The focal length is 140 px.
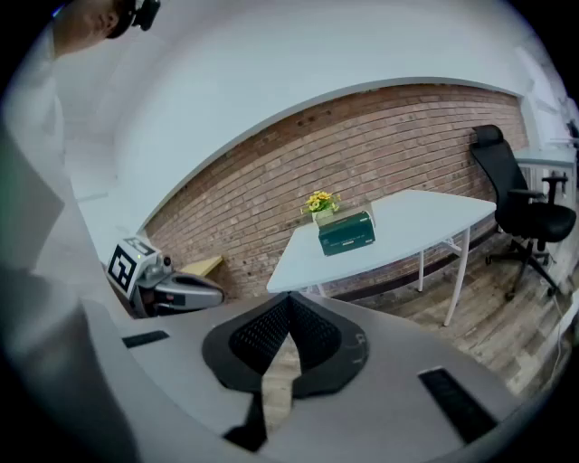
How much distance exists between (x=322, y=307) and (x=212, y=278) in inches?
61.32

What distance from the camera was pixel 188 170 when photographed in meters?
0.857

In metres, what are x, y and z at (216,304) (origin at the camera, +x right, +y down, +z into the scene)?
(-0.106, 0.107, 0.168)

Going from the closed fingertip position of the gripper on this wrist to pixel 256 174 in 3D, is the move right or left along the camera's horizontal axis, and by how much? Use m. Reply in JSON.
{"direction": "left", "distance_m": 0.226}

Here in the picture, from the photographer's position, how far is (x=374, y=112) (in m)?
0.605

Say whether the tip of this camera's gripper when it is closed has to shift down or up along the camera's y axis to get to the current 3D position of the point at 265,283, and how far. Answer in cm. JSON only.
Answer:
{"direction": "down", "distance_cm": 42.3}

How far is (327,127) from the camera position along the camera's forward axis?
2.299 ft

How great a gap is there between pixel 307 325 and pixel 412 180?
1.041m

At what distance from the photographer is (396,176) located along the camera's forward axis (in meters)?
0.699

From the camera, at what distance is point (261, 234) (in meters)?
1.005

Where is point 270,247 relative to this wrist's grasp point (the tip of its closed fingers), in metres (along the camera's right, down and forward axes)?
(-0.144, 0.081, 0.916)

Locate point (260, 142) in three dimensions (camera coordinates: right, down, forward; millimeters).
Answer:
(-203, -576, 803)

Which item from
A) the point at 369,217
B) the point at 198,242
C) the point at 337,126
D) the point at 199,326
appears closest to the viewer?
the point at 199,326

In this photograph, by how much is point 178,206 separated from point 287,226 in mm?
1106

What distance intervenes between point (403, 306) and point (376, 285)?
0.261m

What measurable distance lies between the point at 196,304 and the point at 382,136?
1.075m

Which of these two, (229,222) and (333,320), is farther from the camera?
(229,222)

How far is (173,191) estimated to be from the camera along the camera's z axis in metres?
0.959

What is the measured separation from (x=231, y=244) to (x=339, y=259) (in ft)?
3.185

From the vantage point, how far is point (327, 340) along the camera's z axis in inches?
2.46

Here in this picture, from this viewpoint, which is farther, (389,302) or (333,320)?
(389,302)

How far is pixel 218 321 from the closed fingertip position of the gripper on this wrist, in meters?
0.058

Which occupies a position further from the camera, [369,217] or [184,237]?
[184,237]

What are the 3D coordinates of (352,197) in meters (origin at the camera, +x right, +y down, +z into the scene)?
(0.383, -0.200, 0.800)

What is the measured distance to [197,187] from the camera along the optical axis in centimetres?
100.2

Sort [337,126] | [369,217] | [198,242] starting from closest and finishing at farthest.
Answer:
[369,217] → [337,126] → [198,242]

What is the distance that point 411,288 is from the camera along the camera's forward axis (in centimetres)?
82.9
